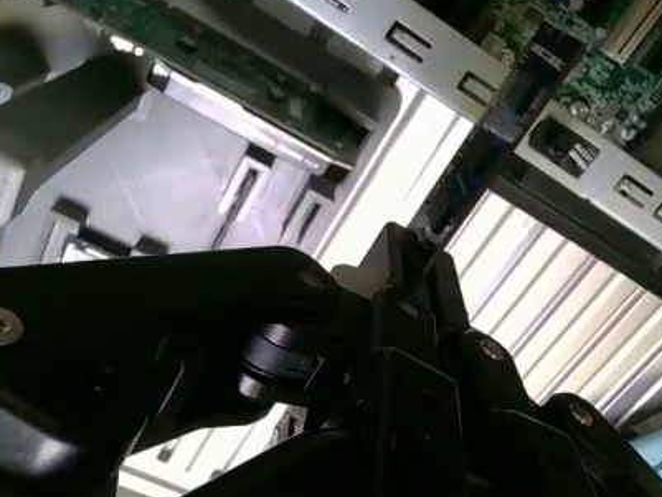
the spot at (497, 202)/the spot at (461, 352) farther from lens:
the spot at (497, 202)
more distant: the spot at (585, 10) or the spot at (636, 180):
the spot at (585, 10)
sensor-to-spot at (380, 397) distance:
8cm
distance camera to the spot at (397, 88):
34cm
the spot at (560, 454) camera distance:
9cm
